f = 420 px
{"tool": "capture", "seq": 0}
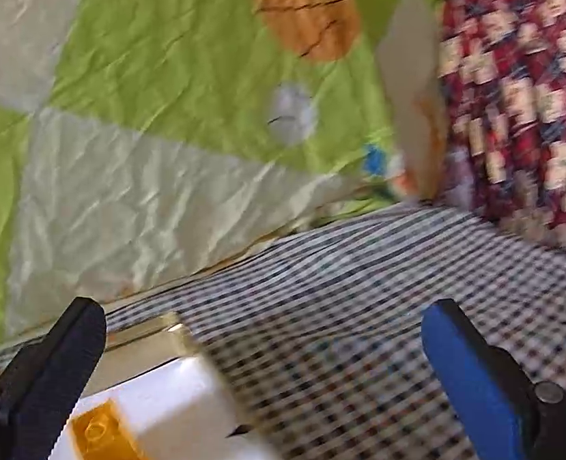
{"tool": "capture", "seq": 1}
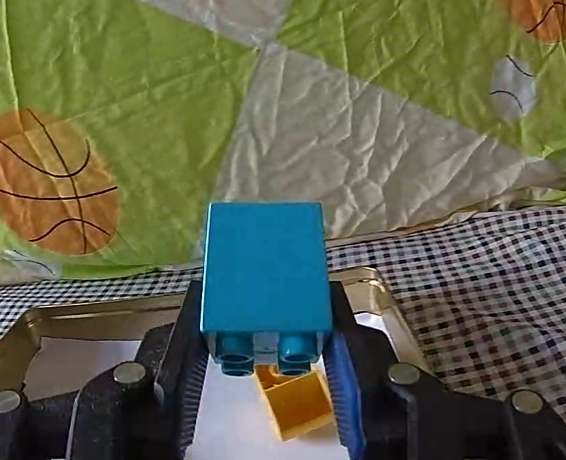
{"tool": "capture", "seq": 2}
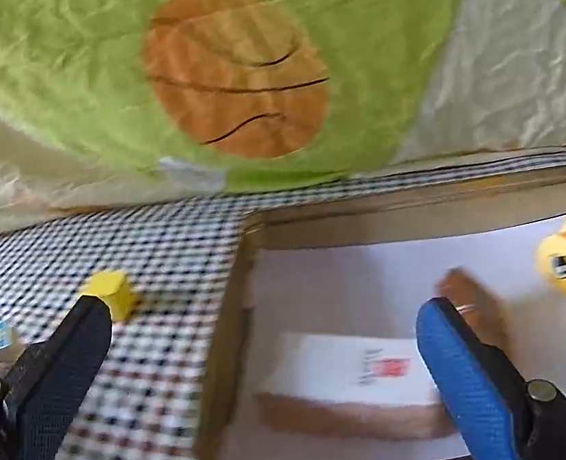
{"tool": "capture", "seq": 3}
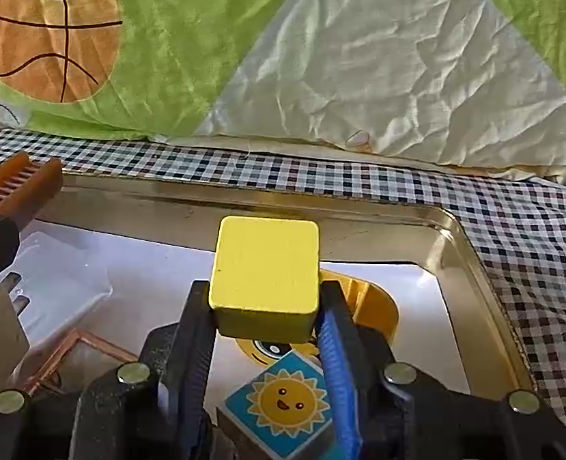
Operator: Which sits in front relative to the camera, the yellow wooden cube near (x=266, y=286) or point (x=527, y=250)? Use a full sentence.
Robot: Measured from the camera, the closer of the yellow wooden cube near (x=266, y=286) and point (x=527, y=250) is the yellow wooden cube near (x=266, y=286).
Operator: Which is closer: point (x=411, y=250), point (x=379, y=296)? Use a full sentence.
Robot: Out of point (x=411, y=250) and point (x=379, y=296), closest to the camera is point (x=379, y=296).
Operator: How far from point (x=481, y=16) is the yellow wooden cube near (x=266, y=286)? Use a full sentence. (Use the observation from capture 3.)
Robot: Point (x=481, y=16) lies at a distance from the yellow wooden cube near (x=266, y=286) of about 26.8 cm.
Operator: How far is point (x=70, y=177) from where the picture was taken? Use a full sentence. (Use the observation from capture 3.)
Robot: The camera's distance to point (x=70, y=177) comes out to 21.0 cm.
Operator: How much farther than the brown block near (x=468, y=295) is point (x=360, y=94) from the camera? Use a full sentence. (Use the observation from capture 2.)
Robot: How much farther point (x=360, y=94) is than the brown block near (x=468, y=295) from the camera: 15.7 cm.
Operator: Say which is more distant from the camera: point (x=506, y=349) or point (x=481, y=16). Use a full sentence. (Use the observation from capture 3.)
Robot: When point (x=506, y=349) and point (x=481, y=16) are compared by camera distance, the farther is point (x=481, y=16).
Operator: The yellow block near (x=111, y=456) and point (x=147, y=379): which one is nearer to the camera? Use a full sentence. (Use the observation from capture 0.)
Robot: Weighing the yellow block near (x=111, y=456) against point (x=147, y=379) for camera distance, the nearer is the yellow block near (x=111, y=456).
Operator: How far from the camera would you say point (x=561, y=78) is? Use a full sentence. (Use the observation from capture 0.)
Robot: Point (x=561, y=78) has a depth from the camera of 51.9 cm.
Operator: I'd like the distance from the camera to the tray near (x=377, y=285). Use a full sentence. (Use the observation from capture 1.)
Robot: The tray near (x=377, y=285) lies at roughly 28.7 cm from the camera.
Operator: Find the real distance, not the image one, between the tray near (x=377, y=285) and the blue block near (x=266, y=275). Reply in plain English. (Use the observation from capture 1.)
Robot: Straight-line distance, the tray near (x=377, y=285) to the blue block near (x=266, y=275): 19.8 cm.
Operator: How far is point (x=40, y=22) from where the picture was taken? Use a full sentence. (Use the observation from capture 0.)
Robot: By my estimate, point (x=40, y=22) is 28.9 cm from the camera.
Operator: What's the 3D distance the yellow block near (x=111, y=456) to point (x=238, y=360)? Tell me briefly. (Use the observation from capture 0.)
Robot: Straight-line distance, the yellow block near (x=111, y=456) to point (x=238, y=360): 13.7 cm.
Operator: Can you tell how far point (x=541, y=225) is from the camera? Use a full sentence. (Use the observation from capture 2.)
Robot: The distance between the lens and point (x=541, y=225) is 27.7 cm.
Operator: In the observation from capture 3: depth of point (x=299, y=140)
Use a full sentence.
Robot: The camera is separated from point (x=299, y=140) by 32.7 cm.
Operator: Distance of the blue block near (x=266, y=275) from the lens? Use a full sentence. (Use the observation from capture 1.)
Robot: The depth of the blue block near (x=266, y=275) is 10.4 cm.
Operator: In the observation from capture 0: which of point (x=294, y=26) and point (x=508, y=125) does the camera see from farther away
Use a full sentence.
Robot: Between point (x=294, y=26) and point (x=508, y=125), the one lying at greater depth is point (x=508, y=125).
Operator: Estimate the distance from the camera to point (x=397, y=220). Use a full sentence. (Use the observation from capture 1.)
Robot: Point (x=397, y=220) is at a depth of 41.5 cm.
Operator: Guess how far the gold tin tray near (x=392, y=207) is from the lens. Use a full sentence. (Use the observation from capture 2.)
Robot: The gold tin tray near (x=392, y=207) sits 28.4 cm from the camera.
